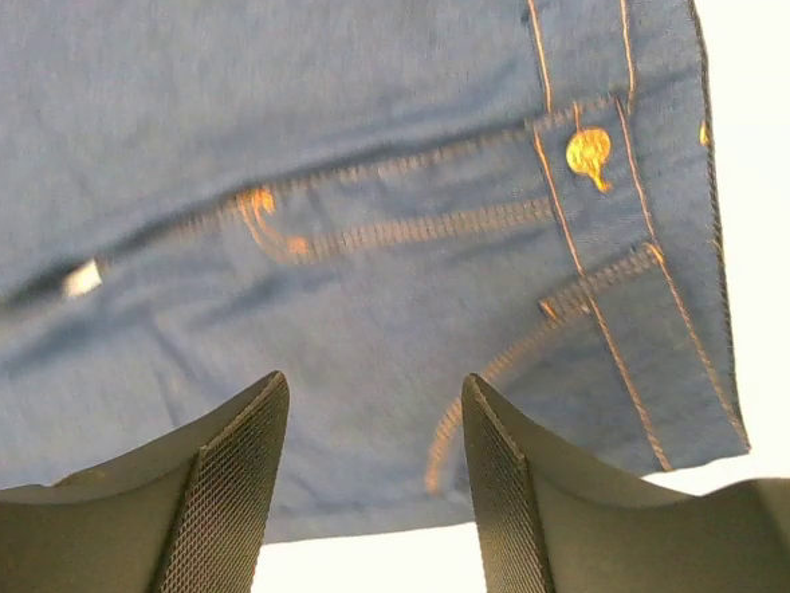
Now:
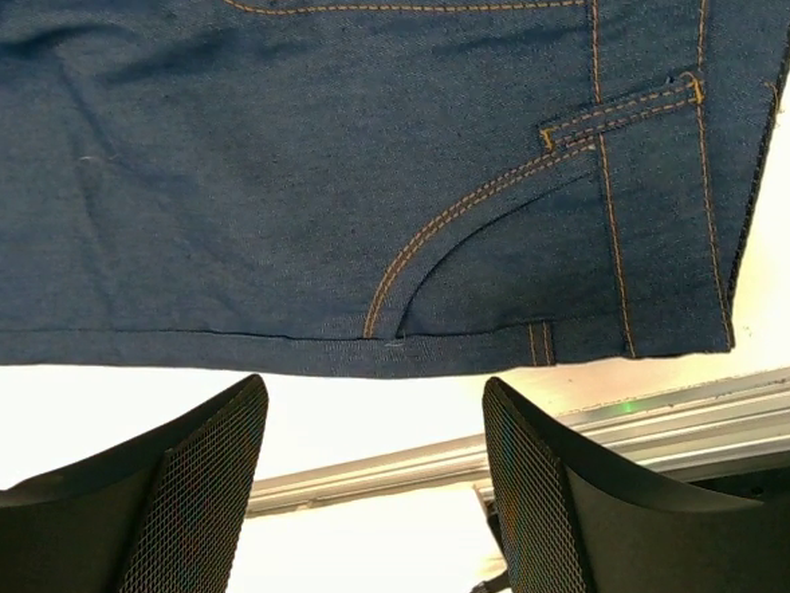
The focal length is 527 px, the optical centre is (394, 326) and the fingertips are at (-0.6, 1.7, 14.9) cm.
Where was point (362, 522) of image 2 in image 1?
out of view
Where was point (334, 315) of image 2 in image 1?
[398, 480]
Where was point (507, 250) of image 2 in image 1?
[536, 400]
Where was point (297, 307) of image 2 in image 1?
[364, 478]
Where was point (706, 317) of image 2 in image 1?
[719, 427]
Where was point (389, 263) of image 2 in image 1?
[438, 427]
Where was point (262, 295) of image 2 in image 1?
[332, 473]
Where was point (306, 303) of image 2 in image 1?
[372, 473]
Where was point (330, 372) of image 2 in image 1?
[399, 527]
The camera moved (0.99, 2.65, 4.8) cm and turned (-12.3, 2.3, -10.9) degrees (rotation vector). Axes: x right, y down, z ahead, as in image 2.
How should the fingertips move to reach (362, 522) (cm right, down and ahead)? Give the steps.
Match in image 1: out of view, so can't triangulate
Estimated depth ≈ 36.2 cm
Right of the camera = (x - centre x) × depth / focal length = (362 - 394) × 36.2 / 527 = -2.2 cm
Down from the camera = (y - centre y) × depth / focal length = (522 - 326) × 36.2 / 527 = 13.5 cm
From the fingertips = (right, down, depth) - fingertips = (-2.2, 13.5, 36.2) - (-0.6, 1.7, 14.9) = (-1.6, 11.8, 21.3) cm
If I closed now, would that point be between the fingertips? no
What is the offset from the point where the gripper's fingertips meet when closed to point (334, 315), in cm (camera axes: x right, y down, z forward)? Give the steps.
Match in image 1: (398, 480)
Lens distortion: small
With the camera's turn undone = (398, 480) rotated by (12.3, -2.3, 10.9) degrees = (359, 360)
Parallax in y = 360 - 315 = 45 px
Pixels from centre = 360 - 326 = 34 px
Depth = (focal length × move down - pixels from centre × move ahead) / parallax = (527 × 2.65 - 34 × 4.8) / 45 = (1396.55 - 163.2) / 45 = 1233.35 / 45 = 27.4 cm
Right of the camera = (x - centre x) × depth / focal length = (334 - 394) × 27.4 / 527 = -3.1 cm
Down from the camera = (y - centre y) × depth / focal length = (315 - 326) × 27.4 / 527 = -0.6 cm
From the fingertips = (right, down, depth) - fingertips = (-3.1, -0.6, 27.4) - (-0.6, 1.7, 14.9) = (-2.5, -2.3, 12.5) cm
If I closed now, would that point be between the fingertips? no
